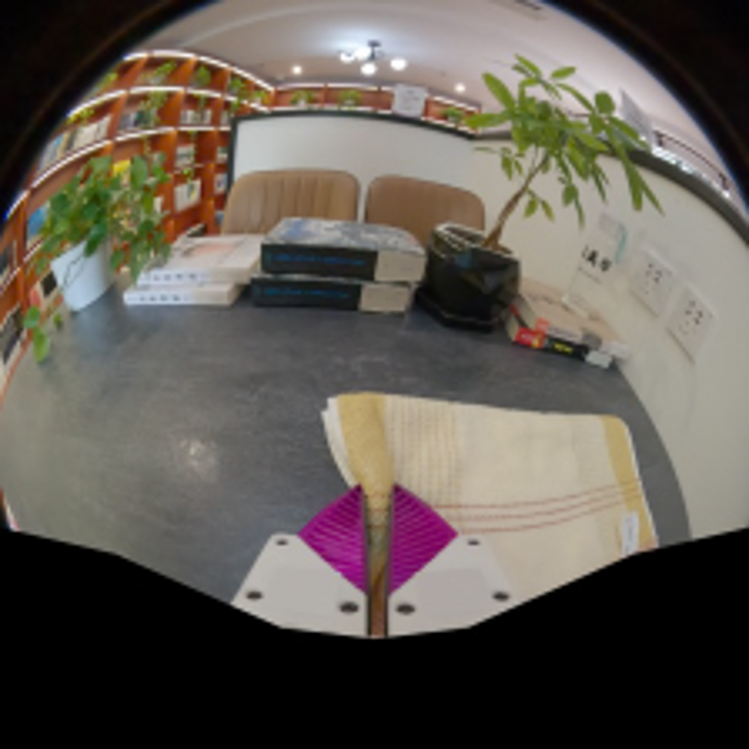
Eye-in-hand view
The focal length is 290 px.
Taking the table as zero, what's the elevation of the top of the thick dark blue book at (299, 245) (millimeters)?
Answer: Approx. 84 mm.
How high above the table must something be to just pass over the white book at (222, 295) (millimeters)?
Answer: Approx. 23 mm.
